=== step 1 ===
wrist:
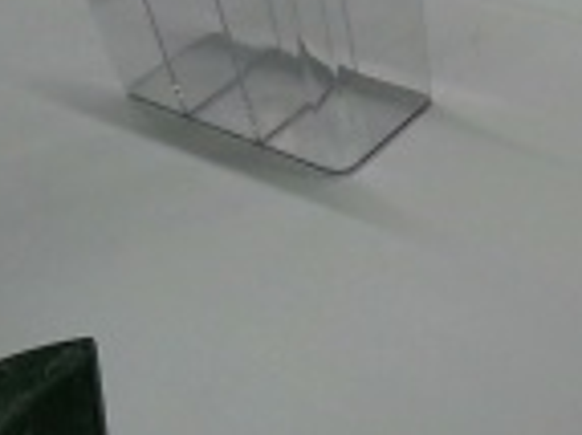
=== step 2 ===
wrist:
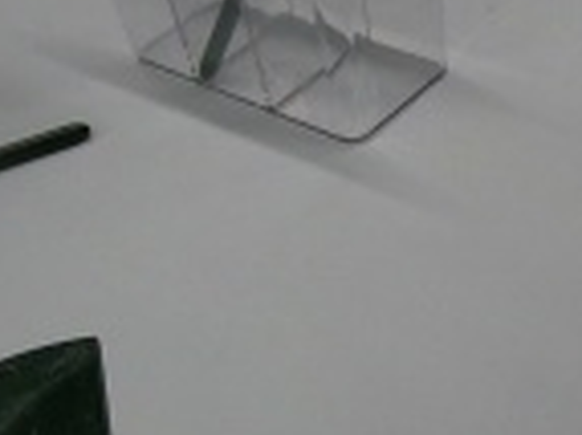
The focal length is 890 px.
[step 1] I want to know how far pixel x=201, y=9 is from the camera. about 32.0 cm
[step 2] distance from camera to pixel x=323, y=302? about 26.9 cm
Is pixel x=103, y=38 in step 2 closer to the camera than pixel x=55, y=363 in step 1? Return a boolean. false
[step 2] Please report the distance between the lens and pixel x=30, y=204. about 33.4 cm
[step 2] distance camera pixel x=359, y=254 about 28.1 cm
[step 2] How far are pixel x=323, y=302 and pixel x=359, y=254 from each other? about 2.2 cm
